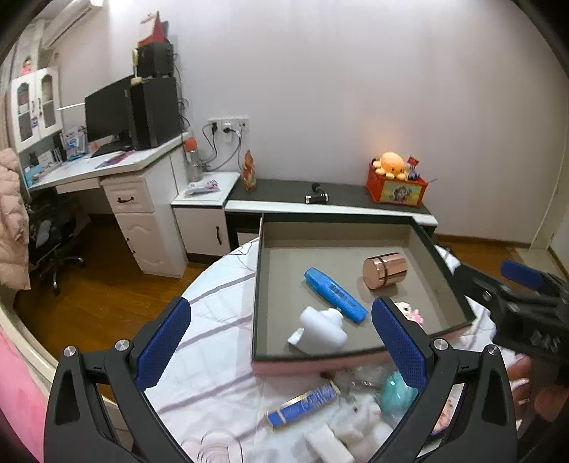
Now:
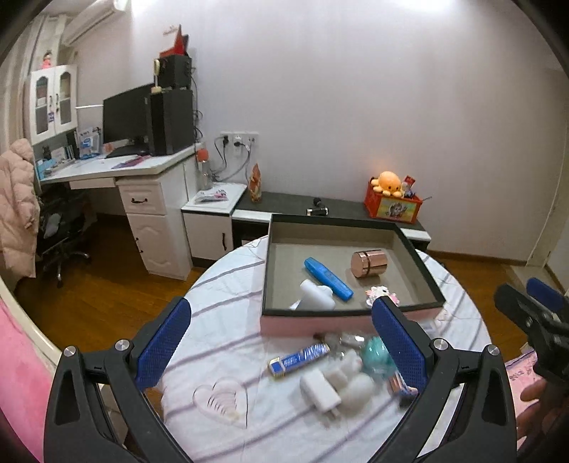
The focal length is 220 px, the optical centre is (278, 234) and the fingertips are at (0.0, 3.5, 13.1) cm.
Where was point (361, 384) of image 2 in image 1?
[378, 436]
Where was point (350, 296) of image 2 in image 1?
[365, 317]
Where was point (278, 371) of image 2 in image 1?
[277, 423]
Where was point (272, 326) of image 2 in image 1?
[267, 368]
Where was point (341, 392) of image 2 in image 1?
[354, 448]
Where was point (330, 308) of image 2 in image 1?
[340, 344]
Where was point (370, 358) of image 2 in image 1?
[389, 403]
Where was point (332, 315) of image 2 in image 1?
[343, 356]
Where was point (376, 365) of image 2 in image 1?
[396, 411]
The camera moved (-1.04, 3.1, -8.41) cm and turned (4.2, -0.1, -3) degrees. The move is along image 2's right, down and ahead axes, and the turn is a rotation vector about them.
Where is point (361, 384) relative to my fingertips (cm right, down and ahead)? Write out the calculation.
Match in image 1: (378, 436)
Lens distortion: too large to triangulate
Estimated depth ≈ 18.5 cm
Right of the camera ≈ 9.0 cm
Down from the camera ≈ 16.2 cm
From the fingertips = (right, down, depth) - fingertips = (9.0, 16.2, 18.5) - (0.0, 3.5, 13.1) = (9.0, 12.7, 5.4) cm
Would closing now pinch that exact spot? no
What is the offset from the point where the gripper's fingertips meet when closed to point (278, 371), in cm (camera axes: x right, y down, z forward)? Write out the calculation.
Match in image 1: (277, 423)
Lens distortion: too large to triangulate
Estimated depth ≈ 22.4 cm
Right of the camera ≈ 0.0 cm
Down from the camera ≈ 16.2 cm
From the fingertips = (right, down, depth) - fingertips = (0.0, 16.2, 22.4) - (0.0, 3.5, 13.1) = (0.0, 12.7, 9.3) cm
Would closing now pinch that exact spot? no
